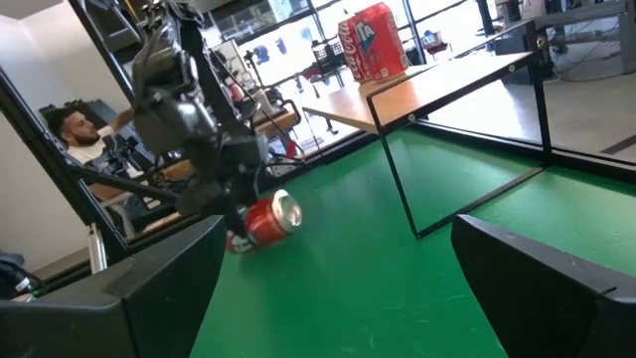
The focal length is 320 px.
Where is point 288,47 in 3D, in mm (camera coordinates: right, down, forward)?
(-284, -1291, 3129)

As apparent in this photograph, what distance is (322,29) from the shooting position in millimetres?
3114

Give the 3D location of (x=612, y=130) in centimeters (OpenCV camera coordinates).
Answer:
(184.7, -30.9, 200.0)

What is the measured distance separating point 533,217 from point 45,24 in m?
3.82

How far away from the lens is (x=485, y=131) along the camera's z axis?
59.6 cm

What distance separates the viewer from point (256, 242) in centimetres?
47.7

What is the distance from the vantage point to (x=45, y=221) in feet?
8.07

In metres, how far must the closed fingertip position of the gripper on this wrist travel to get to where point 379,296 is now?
0.26

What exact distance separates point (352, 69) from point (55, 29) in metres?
3.41

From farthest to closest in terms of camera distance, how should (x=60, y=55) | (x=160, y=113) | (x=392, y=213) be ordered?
1. (x=60, y=55)
2. (x=392, y=213)
3. (x=160, y=113)

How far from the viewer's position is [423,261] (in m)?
0.36

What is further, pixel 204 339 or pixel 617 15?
pixel 617 15

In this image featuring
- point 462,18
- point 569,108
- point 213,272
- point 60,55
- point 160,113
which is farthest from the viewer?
point 462,18

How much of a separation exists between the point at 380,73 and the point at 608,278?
1.738 feet

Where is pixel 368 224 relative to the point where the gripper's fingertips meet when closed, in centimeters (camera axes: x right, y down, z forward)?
(6.2, 4.5, 35.9)

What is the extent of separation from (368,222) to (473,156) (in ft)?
0.70

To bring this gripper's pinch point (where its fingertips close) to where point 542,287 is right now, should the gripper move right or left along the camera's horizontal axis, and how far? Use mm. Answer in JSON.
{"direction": "right", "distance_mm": 39}

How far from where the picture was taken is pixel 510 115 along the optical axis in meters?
2.15

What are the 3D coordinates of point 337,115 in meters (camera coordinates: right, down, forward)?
(0.029, -0.095, 0.480)

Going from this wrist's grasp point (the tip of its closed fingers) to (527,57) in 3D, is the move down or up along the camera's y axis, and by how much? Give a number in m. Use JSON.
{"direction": "up", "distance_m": 0.160}

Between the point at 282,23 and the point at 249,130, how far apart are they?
9.004 ft

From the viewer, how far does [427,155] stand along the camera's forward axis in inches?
23.57

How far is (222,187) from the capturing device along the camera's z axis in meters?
0.43

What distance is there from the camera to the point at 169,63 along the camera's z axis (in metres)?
0.42

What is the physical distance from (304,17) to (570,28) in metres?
2.40

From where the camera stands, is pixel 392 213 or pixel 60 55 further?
pixel 60 55
